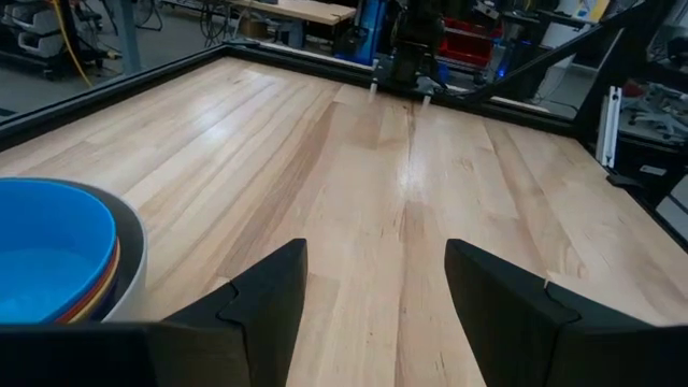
Can you tell how far the surface at (585, 132) is from the camera in millimeters?
approximately 676 millimeters
Is the surface at (574, 53) nearer to the camera than the surface at (204, 196), or the other way round?
the surface at (204, 196)
Which is nearer in depth, the surface at (58, 291) or the surface at (113, 57)?
the surface at (58, 291)
farther from camera: the surface at (427, 316) than the surface at (491, 162)? (Y/N)
N
Could you tell me how far apart the surface at (427, 316) and the surface at (574, 53) really are in millimeters?
approximately 620 millimeters
